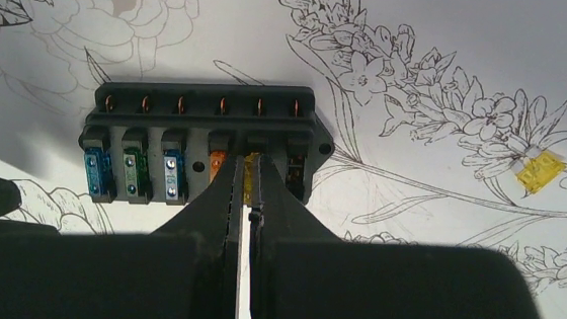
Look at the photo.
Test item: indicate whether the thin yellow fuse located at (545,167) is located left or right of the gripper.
Right.
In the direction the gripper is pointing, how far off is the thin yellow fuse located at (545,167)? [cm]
About 1.8 cm.
